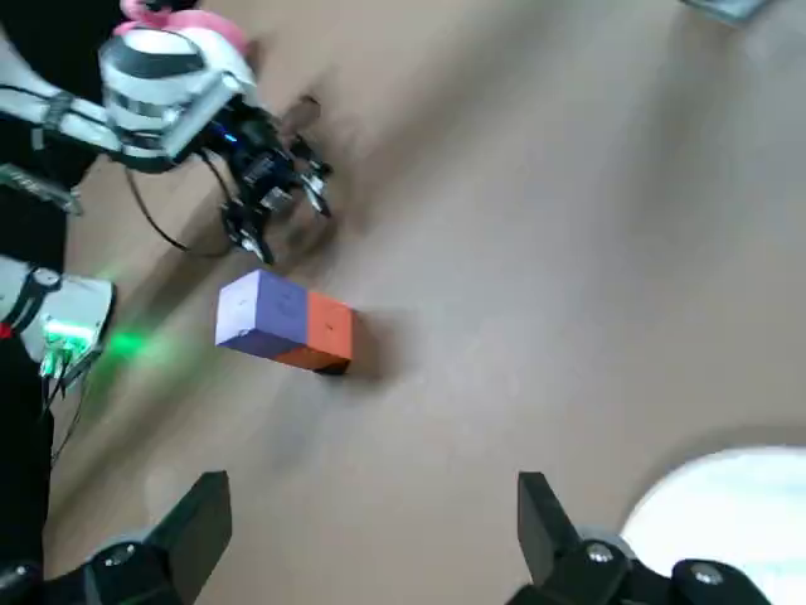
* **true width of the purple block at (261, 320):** 8.2 cm.
